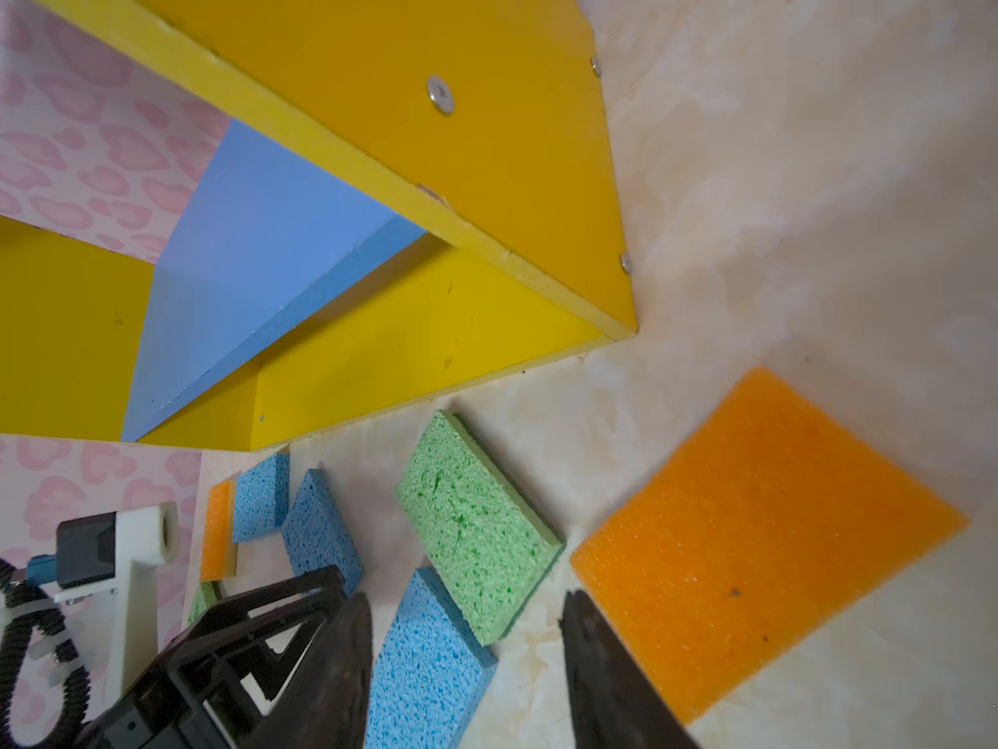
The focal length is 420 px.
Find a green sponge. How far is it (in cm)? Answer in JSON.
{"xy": [491, 547], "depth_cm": 23.2}
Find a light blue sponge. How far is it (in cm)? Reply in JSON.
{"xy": [433, 669], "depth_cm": 25.4}
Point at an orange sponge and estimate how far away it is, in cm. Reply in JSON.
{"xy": [774, 521], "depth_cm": 14.7}
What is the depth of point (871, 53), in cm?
16.8
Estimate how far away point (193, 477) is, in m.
0.781
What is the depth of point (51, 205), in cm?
63.1
